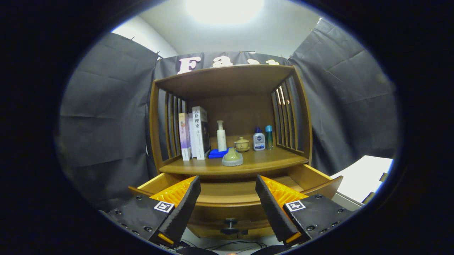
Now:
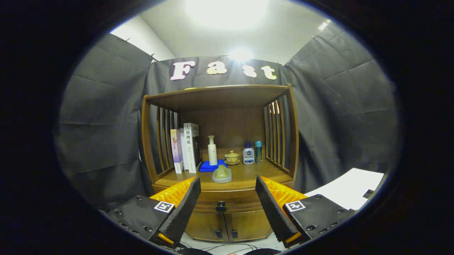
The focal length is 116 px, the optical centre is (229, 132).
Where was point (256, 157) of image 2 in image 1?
[267, 143]
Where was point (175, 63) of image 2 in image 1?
[181, 59]
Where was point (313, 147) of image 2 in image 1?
[323, 137]
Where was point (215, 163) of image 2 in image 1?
[224, 149]
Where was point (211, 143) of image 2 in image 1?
[220, 128]
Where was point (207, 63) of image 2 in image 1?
[213, 58]
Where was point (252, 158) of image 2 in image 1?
[262, 143]
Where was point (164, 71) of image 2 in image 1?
[171, 67]
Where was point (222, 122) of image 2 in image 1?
[231, 109]
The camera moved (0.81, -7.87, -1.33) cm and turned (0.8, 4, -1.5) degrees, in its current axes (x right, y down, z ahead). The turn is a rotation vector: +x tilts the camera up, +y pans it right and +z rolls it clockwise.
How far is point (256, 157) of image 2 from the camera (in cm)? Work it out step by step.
Same point in image 1: (267, 143)
Lens distortion: too large to triangulate
Depth by eye ≈ 61.8 cm
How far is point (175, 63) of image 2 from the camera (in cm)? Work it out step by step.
Same point in image 1: (181, 59)
Lens distortion: too large to triangulate
Depth by eye ≈ 111.6 cm
